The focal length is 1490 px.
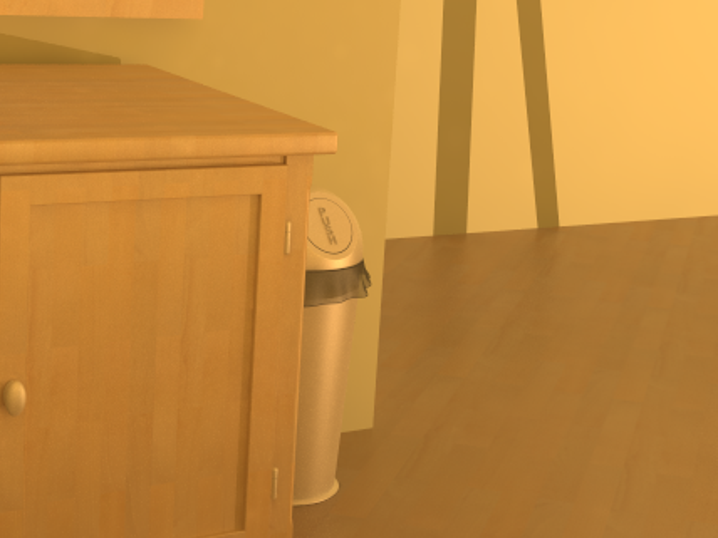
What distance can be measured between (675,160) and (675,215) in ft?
0.65

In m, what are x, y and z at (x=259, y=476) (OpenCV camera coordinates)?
(-0.13, 0.28, 2.02)

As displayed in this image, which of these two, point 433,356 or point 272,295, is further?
point 433,356

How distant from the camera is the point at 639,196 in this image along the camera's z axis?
498 cm

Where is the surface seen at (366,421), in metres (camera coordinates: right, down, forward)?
(0.02, 0.30, 2.93)

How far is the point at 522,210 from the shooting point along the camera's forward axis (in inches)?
187

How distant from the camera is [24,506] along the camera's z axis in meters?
1.87

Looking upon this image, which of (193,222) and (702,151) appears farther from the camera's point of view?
(702,151)

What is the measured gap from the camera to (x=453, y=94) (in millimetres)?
4514

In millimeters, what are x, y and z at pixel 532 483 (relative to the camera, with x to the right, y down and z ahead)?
(315, 388, 2708)

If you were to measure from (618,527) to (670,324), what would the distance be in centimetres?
132

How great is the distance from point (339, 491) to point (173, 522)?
682 mm

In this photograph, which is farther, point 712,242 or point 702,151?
point 702,151

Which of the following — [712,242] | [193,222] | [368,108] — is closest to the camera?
[193,222]

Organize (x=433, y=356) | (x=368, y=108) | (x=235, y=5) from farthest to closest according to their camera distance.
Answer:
1. (x=433, y=356)
2. (x=368, y=108)
3. (x=235, y=5)

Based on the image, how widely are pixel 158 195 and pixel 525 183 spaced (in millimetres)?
2994

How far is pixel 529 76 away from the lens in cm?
463

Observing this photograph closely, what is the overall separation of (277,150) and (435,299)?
2030 millimetres

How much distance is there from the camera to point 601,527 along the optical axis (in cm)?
253

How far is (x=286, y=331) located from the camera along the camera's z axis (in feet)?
6.55

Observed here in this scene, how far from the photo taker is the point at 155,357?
1911 millimetres

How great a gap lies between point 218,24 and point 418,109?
76.3 inches

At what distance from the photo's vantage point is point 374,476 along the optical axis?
2703 mm
